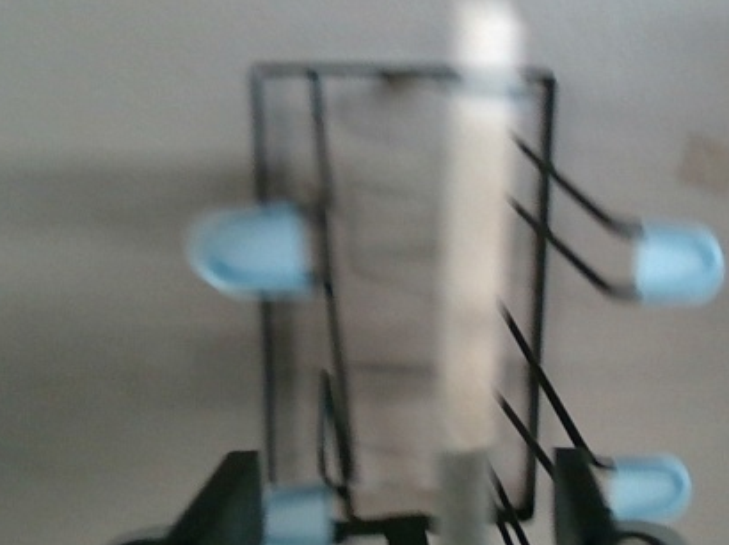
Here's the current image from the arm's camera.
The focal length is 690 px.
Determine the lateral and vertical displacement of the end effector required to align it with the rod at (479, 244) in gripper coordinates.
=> Move the gripper 22 mm right and 39 mm up.
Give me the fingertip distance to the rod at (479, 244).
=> Close to 146 mm.
